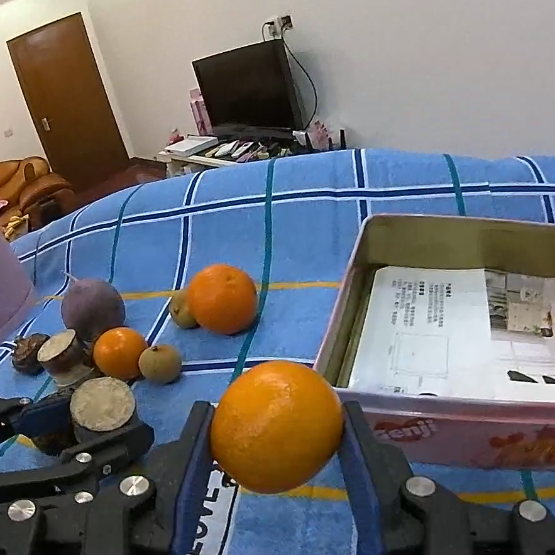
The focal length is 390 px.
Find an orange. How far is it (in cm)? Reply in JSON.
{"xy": [277, 425], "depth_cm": 9.9}
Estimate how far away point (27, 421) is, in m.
0.17
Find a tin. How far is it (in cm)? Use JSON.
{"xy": [508, 434], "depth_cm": 13.2}
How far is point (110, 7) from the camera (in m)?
2.54
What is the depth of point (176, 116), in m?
2.76
